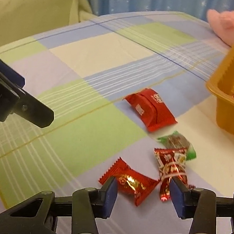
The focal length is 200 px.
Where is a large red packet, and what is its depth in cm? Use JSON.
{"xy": [150, 108], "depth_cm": 23.4}
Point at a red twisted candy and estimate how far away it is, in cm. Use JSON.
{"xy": [171, 167], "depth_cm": 18.4}
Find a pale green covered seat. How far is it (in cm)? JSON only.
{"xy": [11, 5], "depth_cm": 79.7}
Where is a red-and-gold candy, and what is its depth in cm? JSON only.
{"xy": [133, 183], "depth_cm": 16.8}
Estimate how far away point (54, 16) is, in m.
1.055
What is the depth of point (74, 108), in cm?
24.7
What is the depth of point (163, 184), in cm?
18.1
